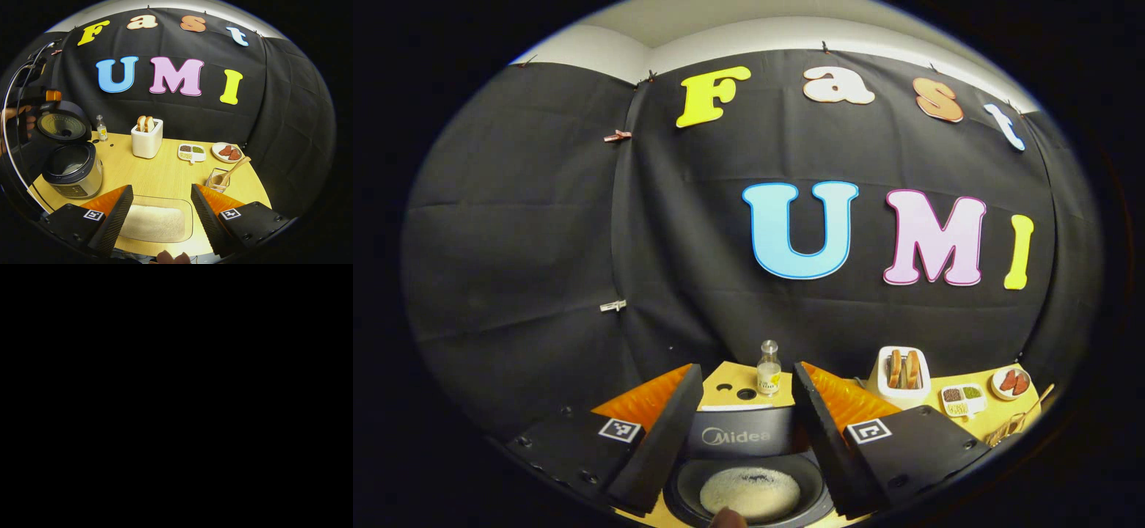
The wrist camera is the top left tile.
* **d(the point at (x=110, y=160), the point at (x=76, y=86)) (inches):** 29
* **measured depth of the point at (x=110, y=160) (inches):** 20
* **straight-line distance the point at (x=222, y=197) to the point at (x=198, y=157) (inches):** 21
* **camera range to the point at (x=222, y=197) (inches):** 4
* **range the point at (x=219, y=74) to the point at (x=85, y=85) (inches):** 40
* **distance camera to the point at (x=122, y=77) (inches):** 27
